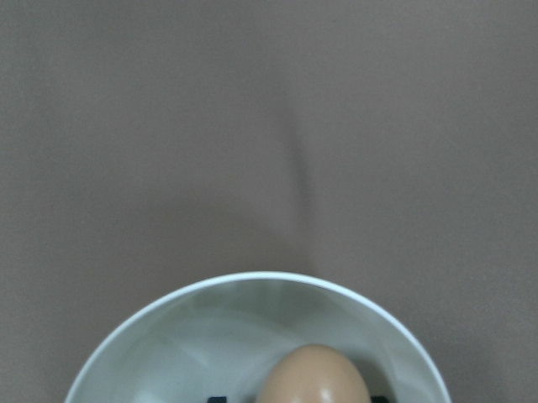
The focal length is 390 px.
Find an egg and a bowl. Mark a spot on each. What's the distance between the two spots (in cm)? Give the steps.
Egg: at (314, 374), depth ≈ 13.5 cm
Bowl: at (208, 340), depth ≈ 15.5 cm
Difference across the image ≈ 4.0 cm
Depth difference = 15.5 - 13.5 = 2.0 cm
Distance = √(difference across the image² + depth difference²) = √(4.0² + 2.0²) = 4.5 cm
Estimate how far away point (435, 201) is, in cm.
16.3
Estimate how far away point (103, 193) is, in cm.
16.1
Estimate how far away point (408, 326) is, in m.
0.17
